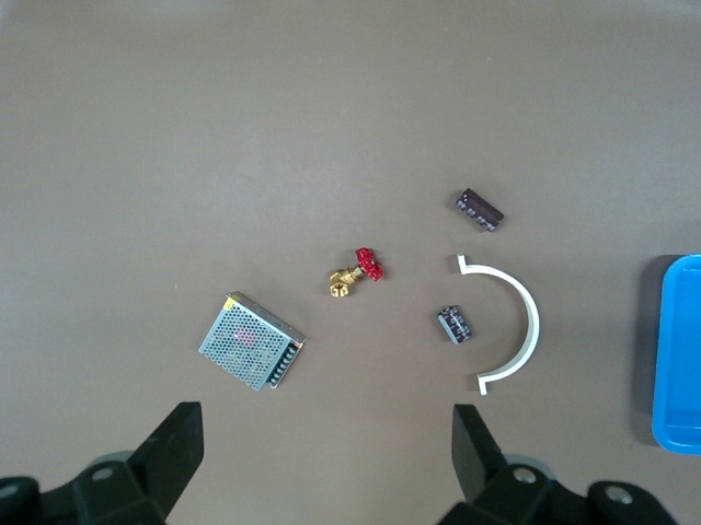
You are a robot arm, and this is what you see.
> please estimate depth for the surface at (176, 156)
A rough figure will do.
about 63 cm
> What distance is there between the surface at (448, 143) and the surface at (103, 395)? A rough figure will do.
about 67 cm
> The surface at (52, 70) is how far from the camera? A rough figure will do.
about 65 cm
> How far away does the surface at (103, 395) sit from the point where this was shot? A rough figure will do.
about 70 cm
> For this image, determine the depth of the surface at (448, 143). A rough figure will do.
about 58 cm
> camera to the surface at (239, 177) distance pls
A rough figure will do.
about 63 cm
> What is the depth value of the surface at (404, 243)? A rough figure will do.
about 60 cm
